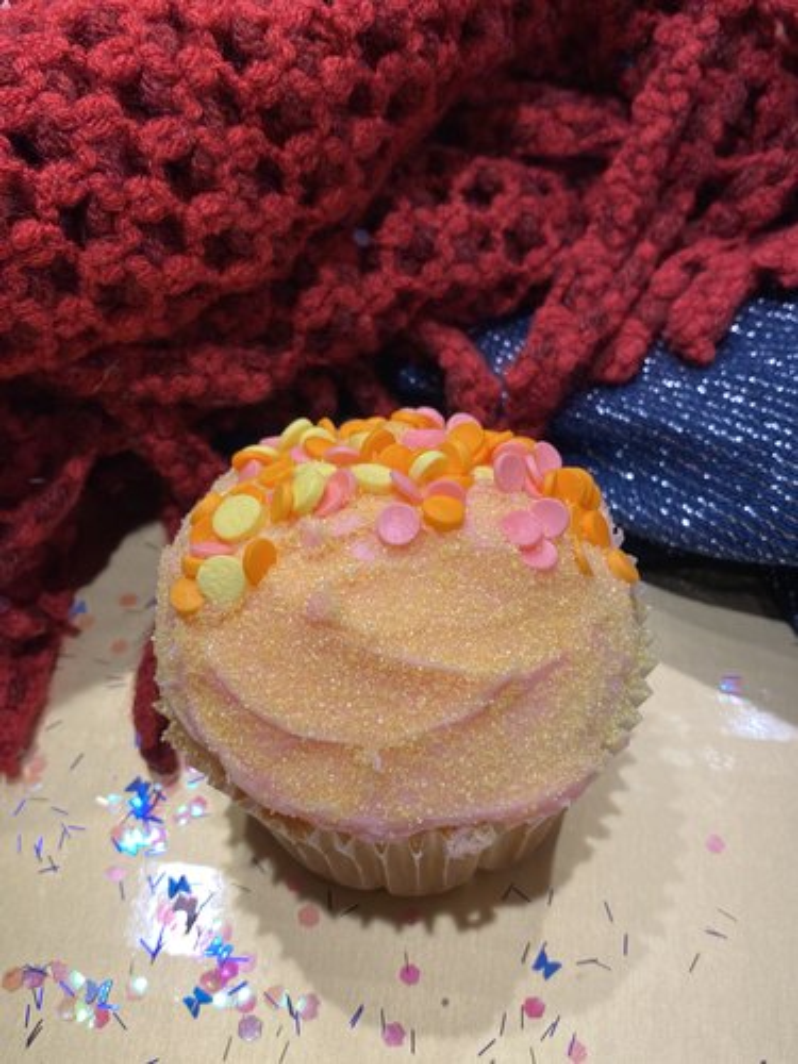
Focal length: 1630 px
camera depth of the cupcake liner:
24 cm.
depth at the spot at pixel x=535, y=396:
28 cm.
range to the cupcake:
23 cm.
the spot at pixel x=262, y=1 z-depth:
25 cm.
